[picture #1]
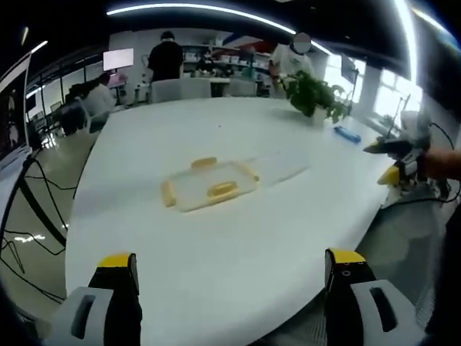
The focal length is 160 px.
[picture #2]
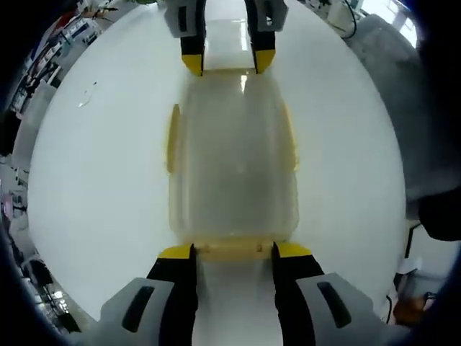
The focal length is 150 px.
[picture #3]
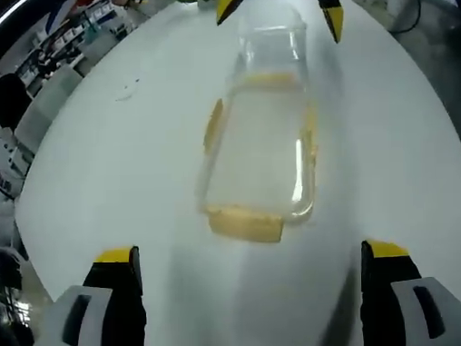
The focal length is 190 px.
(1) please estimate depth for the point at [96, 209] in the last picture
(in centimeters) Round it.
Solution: 22
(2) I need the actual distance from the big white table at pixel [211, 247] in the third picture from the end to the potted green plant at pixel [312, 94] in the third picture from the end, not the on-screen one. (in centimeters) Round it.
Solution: 84
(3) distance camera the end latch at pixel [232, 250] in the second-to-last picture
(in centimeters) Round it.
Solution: 11
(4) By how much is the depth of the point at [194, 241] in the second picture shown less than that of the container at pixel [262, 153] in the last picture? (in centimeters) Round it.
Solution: 7
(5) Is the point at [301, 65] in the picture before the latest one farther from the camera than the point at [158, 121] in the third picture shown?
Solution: Nope
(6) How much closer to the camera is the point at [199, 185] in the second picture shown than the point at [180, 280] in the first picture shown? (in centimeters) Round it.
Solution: 5
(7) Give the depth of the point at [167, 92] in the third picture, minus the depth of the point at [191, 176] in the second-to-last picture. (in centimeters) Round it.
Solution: 16
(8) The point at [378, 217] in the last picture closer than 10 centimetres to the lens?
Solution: Nope
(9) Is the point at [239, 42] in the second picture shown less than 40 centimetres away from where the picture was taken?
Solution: Yep
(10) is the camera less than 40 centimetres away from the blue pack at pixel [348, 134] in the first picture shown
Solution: Nope
